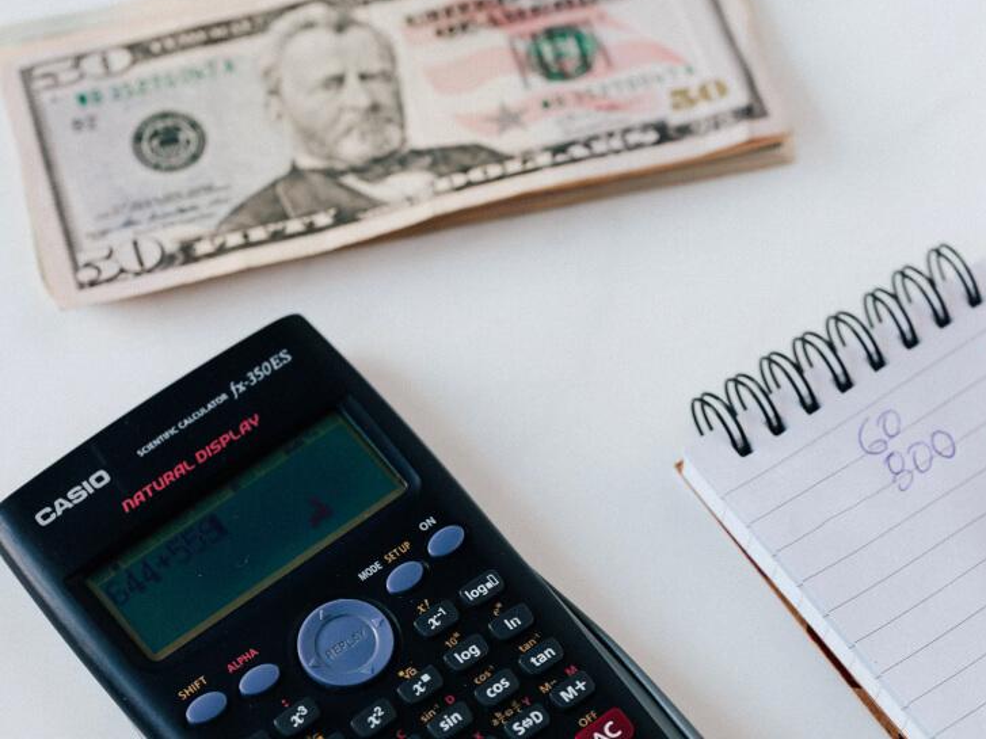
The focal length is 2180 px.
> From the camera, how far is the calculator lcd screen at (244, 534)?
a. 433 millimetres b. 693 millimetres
a.
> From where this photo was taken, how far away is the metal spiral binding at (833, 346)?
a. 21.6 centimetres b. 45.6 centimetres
b.
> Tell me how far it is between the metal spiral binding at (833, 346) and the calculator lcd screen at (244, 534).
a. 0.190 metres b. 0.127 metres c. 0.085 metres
b.
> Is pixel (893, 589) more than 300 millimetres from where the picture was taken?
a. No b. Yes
b.
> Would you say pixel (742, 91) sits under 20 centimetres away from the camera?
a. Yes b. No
b.
